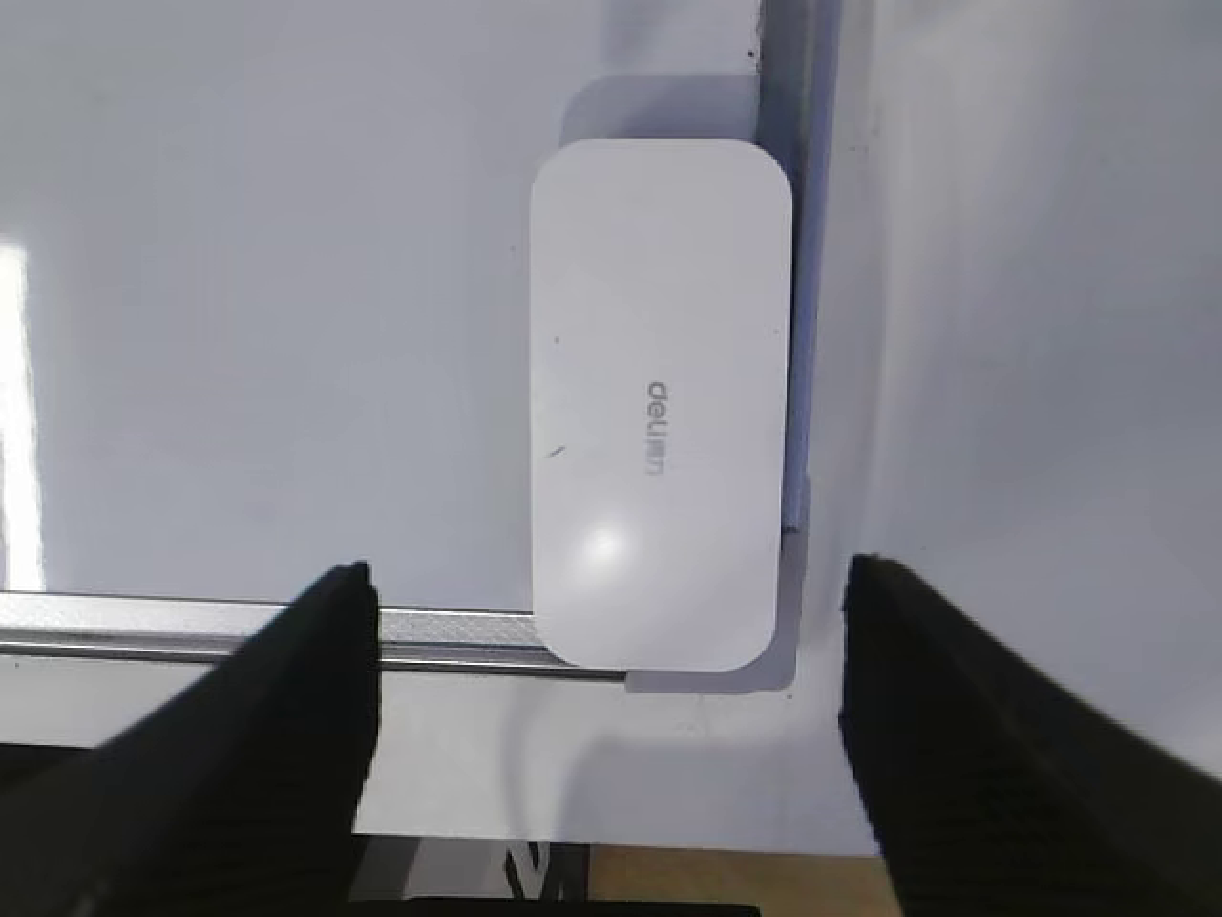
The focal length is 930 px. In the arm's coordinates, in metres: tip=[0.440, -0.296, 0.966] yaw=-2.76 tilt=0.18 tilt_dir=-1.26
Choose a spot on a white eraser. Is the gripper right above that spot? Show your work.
White eraser: pixel (659, 402)
Going straight down, the gripper lands at: (592, 424)
Offset right in the picture ≈ 0.016 m
Offset up in the picture ≈ 0.005 m
Picture right, in the arm's axes = (cos(yaw), sin(yaw)) = (cos(-2.76), sin(-2.76)) = (-0.928, -0.372)
Picture up, in the arm's axes = (-sin(yaw), cos(yaw)) = (0.372, -0.928)
Move = offset right × picture right + offset up × picture up = 0.016 × (-0.928, -0.372) + 0.005 × (0.372, -0.928) = (-0.013, -0.011) m
Target = tip + move = (0.440, -0.296) + (-0.013, -0.011) = (0.427, -0.307) m
Length of the move = √((-0.013)² + (-0.011)²) = 0.017 m
Lined up (within 0.02 m)? 0.017 < 0.02, so yes
